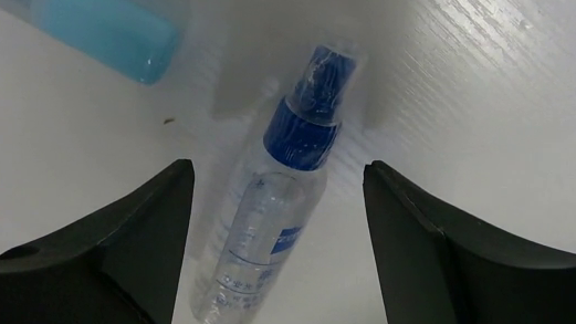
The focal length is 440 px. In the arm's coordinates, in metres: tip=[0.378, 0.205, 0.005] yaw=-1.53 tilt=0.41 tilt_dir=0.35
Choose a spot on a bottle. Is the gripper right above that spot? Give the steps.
Bottle: pixel (279, 179)
Going straight down, the gripper lands at: (277, 168)
Offset right in the picture ≈ 0.002 m
Offset up in the picture ≈ 0.003 m
Picture right, in the arm's axes = (cos(yaw), sin(yaw)) = (cos(-1.53), sin(-1.53)) = (0.041, -0.999)
Picture up, in the arm's axes = (-sin(yaw), cos(yaw)) = (0.999, 0.041)
Move = offset right × picture right + offset up × picture up = 0.002 × (0.041, -0.999) + 0.003 × (0.999, 0.041) = (0.003, -0.002) m
Target = tip + move = (0.378, 0.205) + (0.003, -0.002) = (0.381, 0.203) m
Distance to move = √(0.003² + (-0.002)²) = 0.004 m
Lined up (within 0.02 m)? 0.004 < 0.02, so yes
